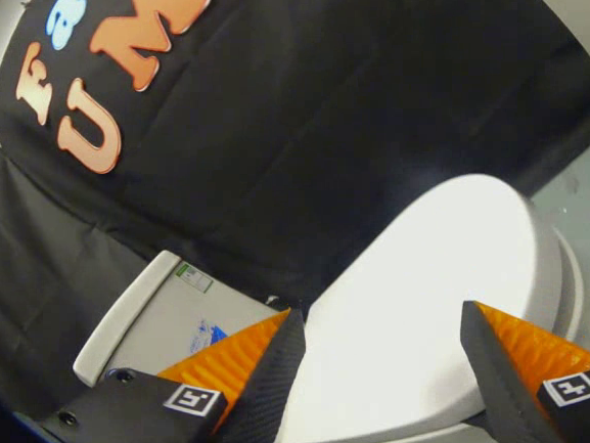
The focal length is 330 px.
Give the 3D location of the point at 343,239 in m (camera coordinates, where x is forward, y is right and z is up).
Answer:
(1.231, 0.175, -0.079)

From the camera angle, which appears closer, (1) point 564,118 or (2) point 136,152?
(1) point 564,118

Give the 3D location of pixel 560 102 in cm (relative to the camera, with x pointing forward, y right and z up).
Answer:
(76.5, 84.4, 42.9)

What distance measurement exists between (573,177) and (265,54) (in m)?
1.022

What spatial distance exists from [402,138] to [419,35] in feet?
1.205

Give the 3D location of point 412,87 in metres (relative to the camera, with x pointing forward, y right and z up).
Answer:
(0.851, 0.327, 0.444)

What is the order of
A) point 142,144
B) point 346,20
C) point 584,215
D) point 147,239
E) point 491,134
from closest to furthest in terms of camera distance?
1. point 584,215
2. point 346,20
3. point 491,134
4. point 142,144
5. point 147,239

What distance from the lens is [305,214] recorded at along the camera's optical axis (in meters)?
1.183

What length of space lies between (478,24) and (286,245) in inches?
43.29

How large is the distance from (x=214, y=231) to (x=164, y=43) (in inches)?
31.81

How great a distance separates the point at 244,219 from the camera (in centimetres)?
125.0

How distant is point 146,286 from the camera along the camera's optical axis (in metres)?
0.532

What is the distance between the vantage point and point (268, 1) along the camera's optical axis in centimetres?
77.4

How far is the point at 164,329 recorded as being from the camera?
491 mm

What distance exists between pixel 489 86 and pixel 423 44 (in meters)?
0.253

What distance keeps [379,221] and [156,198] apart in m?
0.859

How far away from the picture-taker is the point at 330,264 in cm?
132.8

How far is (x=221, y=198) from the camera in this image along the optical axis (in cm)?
120.6

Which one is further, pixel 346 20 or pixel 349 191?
pixel 349 191

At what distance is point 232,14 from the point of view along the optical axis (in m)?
0.811

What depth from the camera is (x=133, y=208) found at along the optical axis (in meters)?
1.324

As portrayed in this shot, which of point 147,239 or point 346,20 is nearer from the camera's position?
point 346,20

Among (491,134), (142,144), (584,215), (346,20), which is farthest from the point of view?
(142,144)
